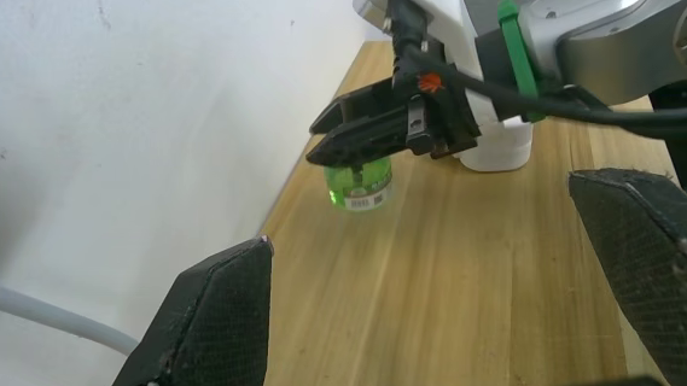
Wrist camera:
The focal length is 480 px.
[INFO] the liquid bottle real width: 4 cm
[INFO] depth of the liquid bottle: 32 cm
